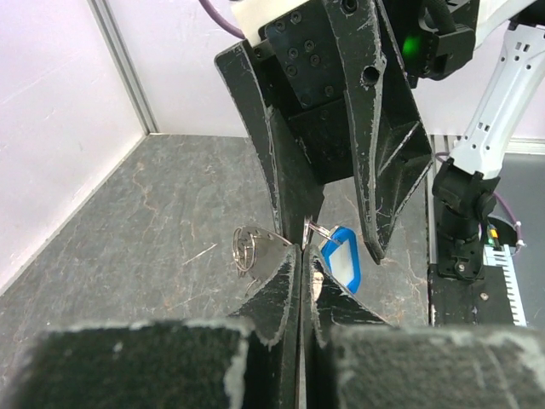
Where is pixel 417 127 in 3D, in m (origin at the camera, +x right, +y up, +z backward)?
(0.077, 0.041, -0.188)

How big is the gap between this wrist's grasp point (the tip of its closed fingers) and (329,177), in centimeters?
9.3

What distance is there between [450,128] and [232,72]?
0.756 meters

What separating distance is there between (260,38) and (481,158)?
406 mm

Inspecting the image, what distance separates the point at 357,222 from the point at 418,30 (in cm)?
44.3

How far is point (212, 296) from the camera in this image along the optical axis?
598 millimetres

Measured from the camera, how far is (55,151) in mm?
780

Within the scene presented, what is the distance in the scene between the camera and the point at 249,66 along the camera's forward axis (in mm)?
190

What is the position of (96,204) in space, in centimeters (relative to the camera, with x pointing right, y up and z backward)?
(-36.9, -0.1, -81.3)

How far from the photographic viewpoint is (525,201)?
64.4cm

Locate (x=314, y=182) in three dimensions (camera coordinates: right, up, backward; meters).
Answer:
(0.026, 0.013, -0.219)

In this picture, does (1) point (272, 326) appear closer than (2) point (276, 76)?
Yes

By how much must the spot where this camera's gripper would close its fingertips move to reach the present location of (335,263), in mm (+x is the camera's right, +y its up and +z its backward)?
(18, -9, -22)

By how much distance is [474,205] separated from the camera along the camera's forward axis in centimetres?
51.5

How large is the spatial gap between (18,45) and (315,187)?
0.721 metres

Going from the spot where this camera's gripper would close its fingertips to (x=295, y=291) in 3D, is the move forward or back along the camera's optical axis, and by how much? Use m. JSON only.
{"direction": "back", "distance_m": 0.052}

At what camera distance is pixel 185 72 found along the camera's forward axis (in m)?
0.903

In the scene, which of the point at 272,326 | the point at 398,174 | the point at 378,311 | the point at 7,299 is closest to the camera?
the point at 272,326

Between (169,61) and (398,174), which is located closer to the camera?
(398,174)

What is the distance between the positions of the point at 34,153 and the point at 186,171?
282 mm

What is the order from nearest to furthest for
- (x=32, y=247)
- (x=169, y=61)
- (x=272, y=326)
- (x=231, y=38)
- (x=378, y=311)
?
1. (x=272, y=326)
2. (x=378, y=311)
3. (x=32, y=247)
4. (x=231, y=38)
5. (x=169, y=61)

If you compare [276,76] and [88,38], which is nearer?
[276,76]

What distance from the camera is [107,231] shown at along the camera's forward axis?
74.7 cm

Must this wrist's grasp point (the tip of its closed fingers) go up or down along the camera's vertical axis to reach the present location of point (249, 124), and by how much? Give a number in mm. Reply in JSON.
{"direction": "up", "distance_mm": 61}

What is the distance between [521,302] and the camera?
1.647 ft

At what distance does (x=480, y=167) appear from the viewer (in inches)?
19.04

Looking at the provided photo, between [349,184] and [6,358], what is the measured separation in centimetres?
63.5
